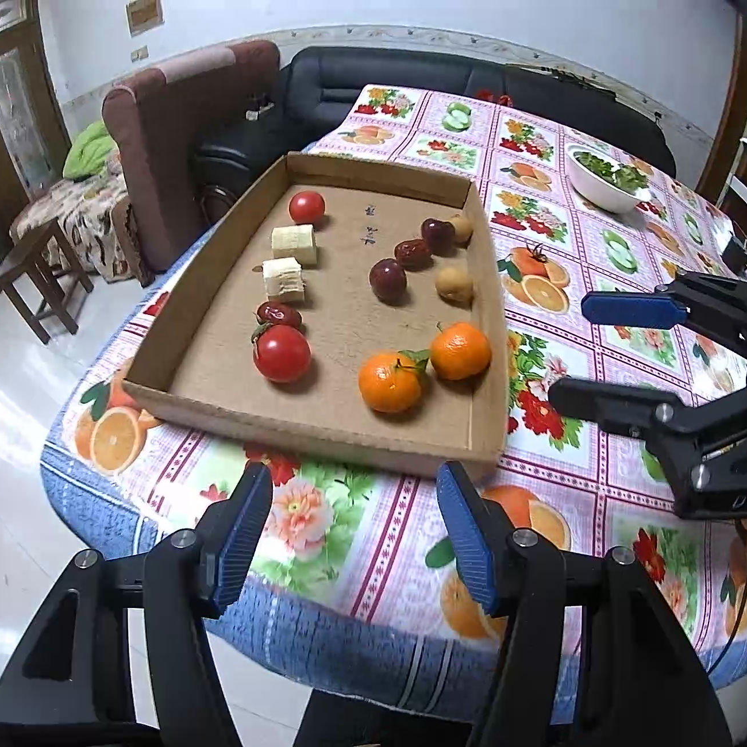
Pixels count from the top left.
Input: If pixel size alone were used to judge real size, would that method overestimate or underestimate the maroon armchair at 156,112 relative to the red tomato at 280,351?
Output: Underestimate.
Input: In an unmirrored copy of the camera image, which side of the red tomato at 280,351 would the maroon armchair at 156,112 appear on: right or left?
Output: Left.
Input: After exchanging the positions of the maroon armchair at 156,112 and the red tomato at 280,351, would the camera see the red tomato at 280,351 as the nearer of the two?
Output: No.
Input: If things can only be pushed rightward in the camera's view, which of the maroon armchair at 156,112 or the red tomato at 280,351 should be pushed to widen the gap between them?
Output: The red tomato.
